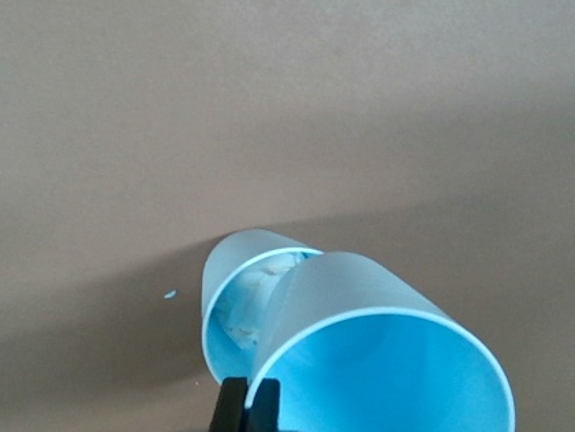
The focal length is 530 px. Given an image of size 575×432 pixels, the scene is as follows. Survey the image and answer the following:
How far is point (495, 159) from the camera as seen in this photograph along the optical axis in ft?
1.099

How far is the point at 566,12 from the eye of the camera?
12.85 inches

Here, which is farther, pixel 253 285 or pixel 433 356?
pixel 253 285

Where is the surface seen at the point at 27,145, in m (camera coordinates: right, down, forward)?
(-0.130, -0.035, 0.263)

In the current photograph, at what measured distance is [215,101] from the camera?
283mm

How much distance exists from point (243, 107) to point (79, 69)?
8.4cm

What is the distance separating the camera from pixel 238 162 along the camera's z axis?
29.3 cm

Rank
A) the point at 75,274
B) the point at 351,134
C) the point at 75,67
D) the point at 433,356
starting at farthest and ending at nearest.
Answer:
the point at 351,134 → the point at 75,274 → the point at 75,67 → the point at 433,356

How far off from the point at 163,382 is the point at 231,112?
0.526ft

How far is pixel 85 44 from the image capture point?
260 millimetres

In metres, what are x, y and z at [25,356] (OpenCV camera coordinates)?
(-0.143, 0.076, 0.284)

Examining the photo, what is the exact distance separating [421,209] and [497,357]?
0.128 metres

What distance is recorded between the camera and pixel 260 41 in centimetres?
28.2

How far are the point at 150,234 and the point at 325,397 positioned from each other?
13.2 centimetres

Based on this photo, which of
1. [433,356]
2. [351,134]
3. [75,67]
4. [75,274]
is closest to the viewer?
[433,356]

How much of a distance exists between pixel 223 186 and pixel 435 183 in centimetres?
13.1

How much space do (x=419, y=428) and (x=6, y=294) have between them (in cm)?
21.8

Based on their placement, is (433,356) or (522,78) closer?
(433,356)

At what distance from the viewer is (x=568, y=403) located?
0.397 meters

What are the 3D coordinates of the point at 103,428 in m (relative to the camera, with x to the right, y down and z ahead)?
(-0.108, 0.124, 0.305)

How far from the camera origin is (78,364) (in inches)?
11.52

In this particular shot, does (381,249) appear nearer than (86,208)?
No

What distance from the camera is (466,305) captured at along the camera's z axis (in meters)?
0.352
